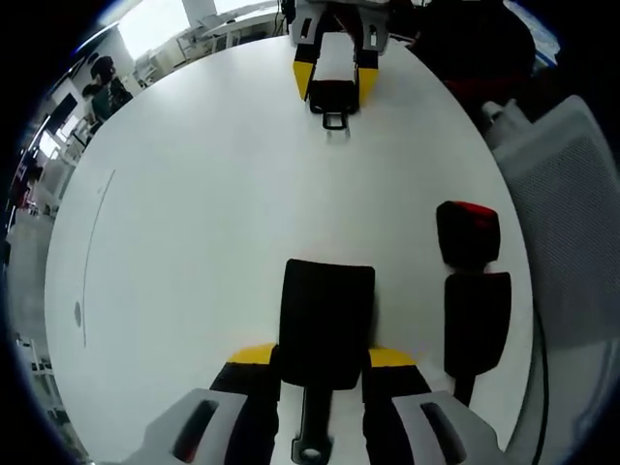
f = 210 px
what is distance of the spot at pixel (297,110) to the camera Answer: 19.1 centimeters
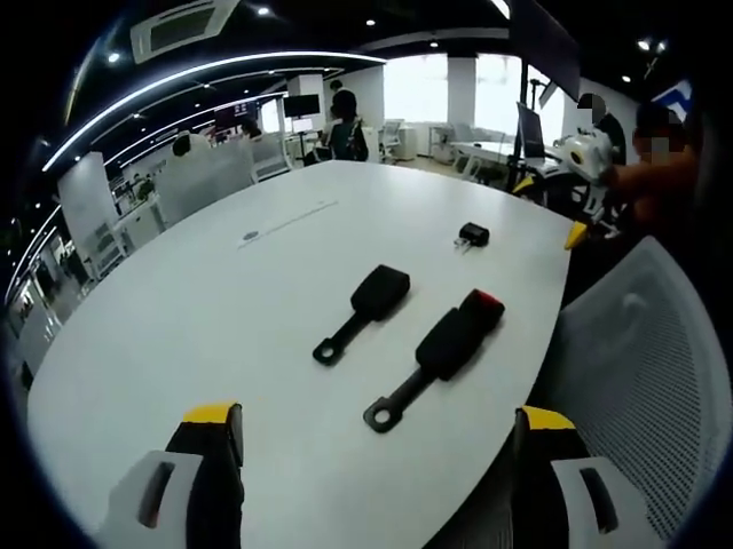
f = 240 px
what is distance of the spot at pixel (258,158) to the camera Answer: 208.6 centimeters
